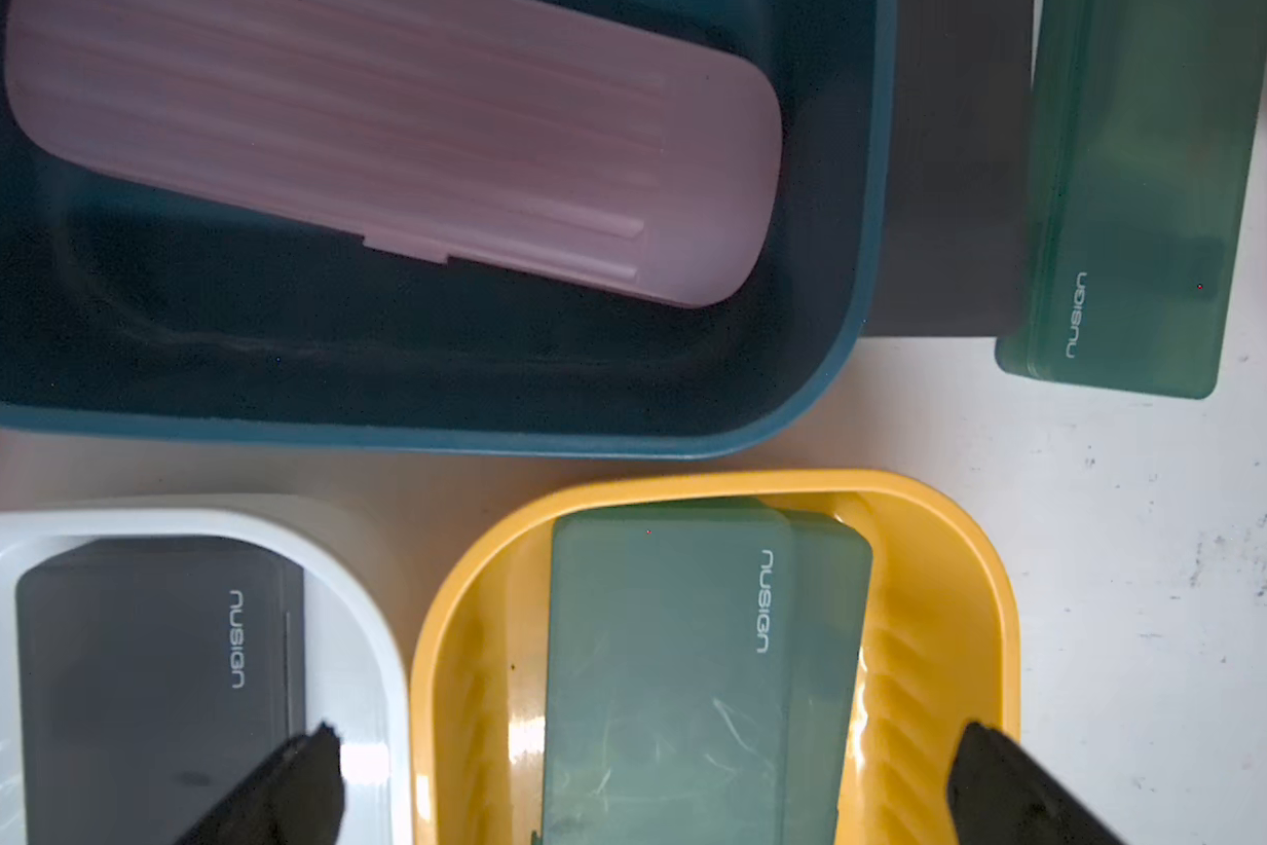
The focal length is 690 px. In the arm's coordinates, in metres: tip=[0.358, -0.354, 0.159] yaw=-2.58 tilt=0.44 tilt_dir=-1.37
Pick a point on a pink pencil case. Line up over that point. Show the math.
Pink pencil case: at (388, 87)
Going straight down, the gripper lands at: (590, 550)
Offset right in the picture ≈ -0.055 m
Offset up in the picture ≈ 0.121 m
Picture right, in the arm's axes = (cos(yaw), sin(yaw)) = (cos(-2.58), sin(-2.58)) = (-0.846, -0.533)
Picture up, in the arm's axes = (-sin(yaw), cos(yaw)) = (0.533, -0.846)
Move = offset right × picture right + offset up × picture up = -0.055 × (-0.846, -0.533) + 0.121 × (0.533, -0.846) = (0.111, -0.073) m
Goal = tip + move = (0.358, -0.354) + (0.111, -0.073) = (0.469, -0.427) m
Distance to move = √(0.111² + (-0.073)²) = 0.133 m
Already lined up (within 0.02 m)? 0.133 ≥ 0.02, so no
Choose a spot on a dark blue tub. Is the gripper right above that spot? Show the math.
Dark blue tub: at (336, 435)
Going straight down, the gripper lands at: (590, 550)
Offset right in the picture ≈ -0.062 m
Offset up in the picture ≈ 0.032 m
Picture right, in the arm's axes = (cos(yaw), sin(yaw)) = (cos(-2.58), sin(-2.58)) = (-0.846, -0.533)
Picture up, in the arm's axes = (-sin(yaw), cos(yaw)) = (0.533, -0.846)
Move = offset right × picture right + offset up × picture up = -0.062 × (-0.846, -0.533) + 0.032 × (0.533, -0.846) = (0.070, 0.006) m
Goal = tip + move = (0.358, -0.354) + (0.070, 0.006) = (0.428, -0.348) m
Distance to move = √(0.070² + 0.006²) = 0.070 m
Lined up (within 0.02 m)? 0.070 ≥ 0.02, so no
